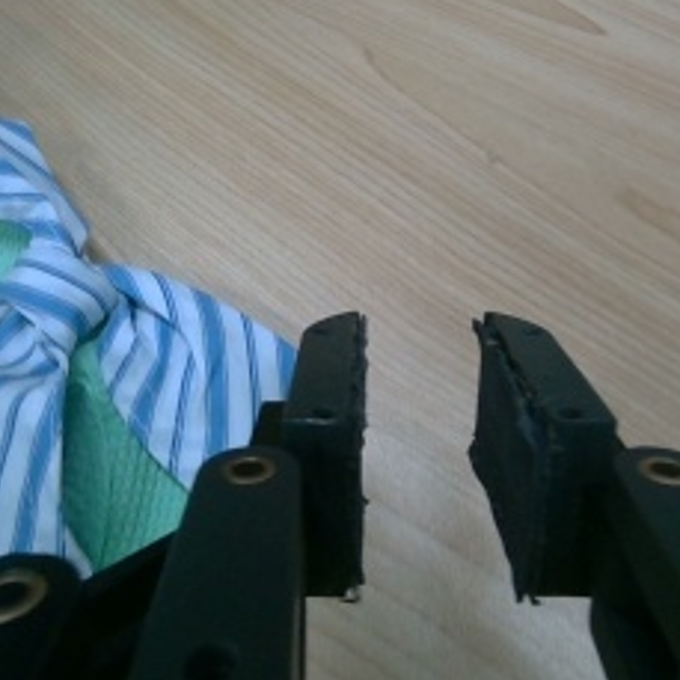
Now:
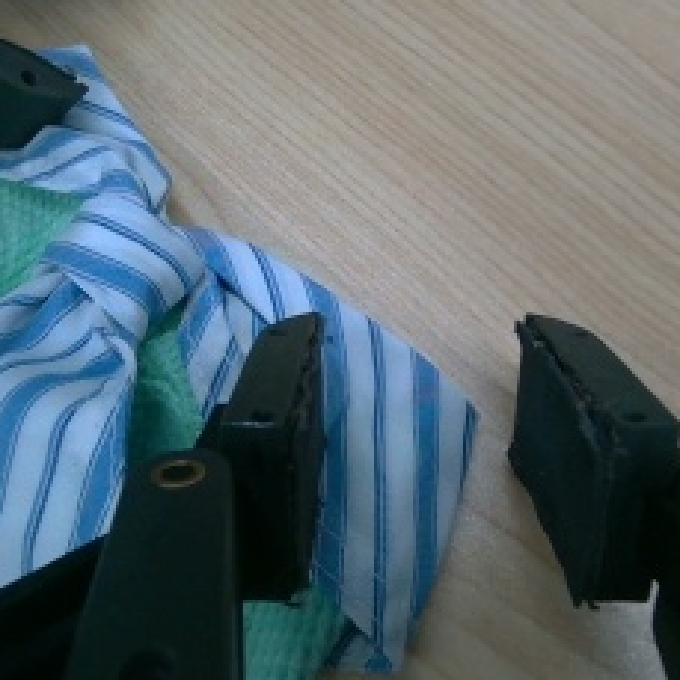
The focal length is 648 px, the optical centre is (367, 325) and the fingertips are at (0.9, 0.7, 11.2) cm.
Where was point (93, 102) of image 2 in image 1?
[28, 158]
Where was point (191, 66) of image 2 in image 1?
[105, 151]
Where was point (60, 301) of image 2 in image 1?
[9, 325]
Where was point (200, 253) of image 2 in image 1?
[114, 283]
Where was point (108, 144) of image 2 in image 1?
[45, 193]
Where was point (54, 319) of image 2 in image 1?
[5, 338]
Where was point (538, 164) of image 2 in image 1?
[370, 208]
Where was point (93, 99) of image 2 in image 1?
[28, 156]
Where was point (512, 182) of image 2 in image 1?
[351, 223]
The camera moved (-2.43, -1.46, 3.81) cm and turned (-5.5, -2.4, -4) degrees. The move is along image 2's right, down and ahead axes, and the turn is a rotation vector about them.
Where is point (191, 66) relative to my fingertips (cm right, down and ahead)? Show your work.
Match in image 1: (105, 151)
Lens distortion: small
Corrected for the turn = (105, 151) rotated by (5.5, 2.4, 4) degrees = (143, 68)
Parallax in x = 143 - 191 = -48 px
Pixels from centre = 143 - 367 = -224 px
Depth = (focal length * move right - pixels from centre * move ahead) / parallax = (648 * (-2.43) - (-224) * 3.81) / (-48) = (-1574.64 - (-853.44)) / (-48) = -721.2 / (-48) = 15.0 cm
Right of the camera = (x - centre x) * depth / focal length = (191 - 367) * 15.0 / 648 = -4.1 cm
Down from the camera = (y - centre y) * depth / focal length = (66 - 325) * 15.0 / 648 = -6.0 cm
From the fingertips = (right, down, depth) - fingertips = (-4.1, -6.0, 15.0) - (0.9, 0.7, 11.2) = (-5.0, -6.7, 3.8) cm
Would the fingertips close on that exact spot? no
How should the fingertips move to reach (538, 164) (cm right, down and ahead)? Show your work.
Match in image 1: (370, 208)
Lens distortion: small
Corrected for the turn = (370, 208) rotated by (5.5, 2.4, 4) degrees = (408, 144)
Parallax in x = 408 - 538 = -130 px
Pixels from centre = 408 - 367 = 41 px
Depth = (focal length * move right - pixels from centre * move ahead) / parallax = (648 * (-2.43) - 41 * 3.81) / (-130) = (-1574.64 - 156.21) / (-130) = -1730.85 / (-130) = 13.3 cm
Right of the camera = (x - centre x) * depth / focal length = (538 - 367) * 13.3 / 648 = 3.5 cm
Down from the camera = (y - centre y) * depth / focal length = (164 - 325) * 13.3 / 648 = -3.3 cm
From the fingertips = (right, down, depth) - fingertips = (3.5, -3.3, 13.3) - (0.9, 0.7, 11.2) = (2.6, -4.0, 2.1) cm
Would the fingertips close on that exact spot? no
